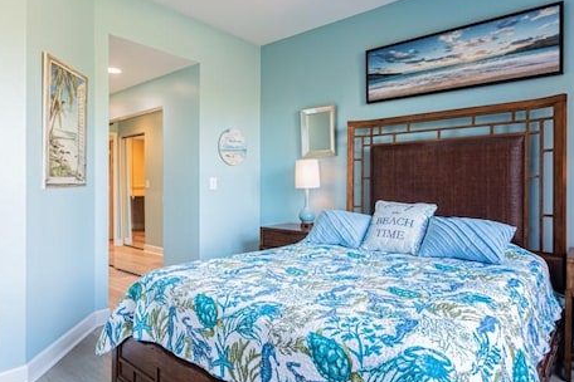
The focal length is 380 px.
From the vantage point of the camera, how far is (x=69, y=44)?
8.89 ft

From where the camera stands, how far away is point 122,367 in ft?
6.08

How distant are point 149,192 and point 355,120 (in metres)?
3.84

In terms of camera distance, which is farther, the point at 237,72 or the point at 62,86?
the point at 237,72

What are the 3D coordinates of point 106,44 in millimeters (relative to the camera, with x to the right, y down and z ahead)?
(-1491, -1213, 3169)

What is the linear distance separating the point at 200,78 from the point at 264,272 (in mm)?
2689

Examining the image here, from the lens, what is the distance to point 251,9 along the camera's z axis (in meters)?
3.53

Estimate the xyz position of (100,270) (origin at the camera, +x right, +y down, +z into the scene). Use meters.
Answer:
(-1.56, 0.67, 3.19)

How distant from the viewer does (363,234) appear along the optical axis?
2720 mm

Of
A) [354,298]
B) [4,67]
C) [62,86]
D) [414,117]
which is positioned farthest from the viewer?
[414,117]

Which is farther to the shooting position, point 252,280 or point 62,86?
point 62,86

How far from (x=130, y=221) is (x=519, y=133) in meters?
6.44

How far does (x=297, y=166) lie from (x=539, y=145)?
198 cm

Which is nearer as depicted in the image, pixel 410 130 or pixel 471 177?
pixel 471 177

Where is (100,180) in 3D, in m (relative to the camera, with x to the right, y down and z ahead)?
(-1.54, -0.09, 3.16)

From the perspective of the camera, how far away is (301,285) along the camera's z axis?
1623 millimetres

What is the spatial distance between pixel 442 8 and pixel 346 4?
822 mm

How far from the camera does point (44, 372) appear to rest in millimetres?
2348

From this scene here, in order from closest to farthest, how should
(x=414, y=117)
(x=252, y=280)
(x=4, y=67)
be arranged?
(x=252, y=280) < (x=4, y=67) < (x=414, y=117)

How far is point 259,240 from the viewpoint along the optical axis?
4.27 m

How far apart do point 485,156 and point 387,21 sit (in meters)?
1.55

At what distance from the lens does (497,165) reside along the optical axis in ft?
8.61

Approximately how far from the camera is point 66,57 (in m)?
2.66
